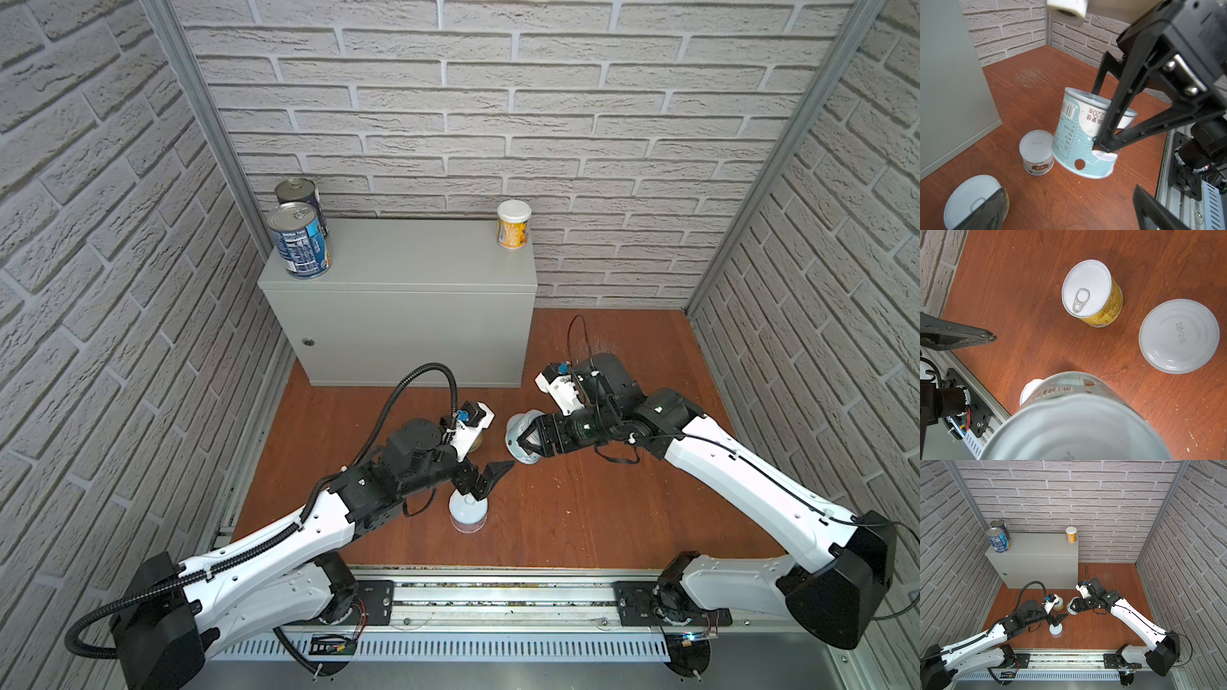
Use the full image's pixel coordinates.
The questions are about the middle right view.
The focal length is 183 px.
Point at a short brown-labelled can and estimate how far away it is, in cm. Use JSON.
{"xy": [1178, 336], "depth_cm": 19.5}
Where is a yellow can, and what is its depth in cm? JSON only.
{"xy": [1092, 294], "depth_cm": 24.8}
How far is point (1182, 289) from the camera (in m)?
0.25
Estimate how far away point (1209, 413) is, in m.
0.23
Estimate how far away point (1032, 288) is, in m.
0.38
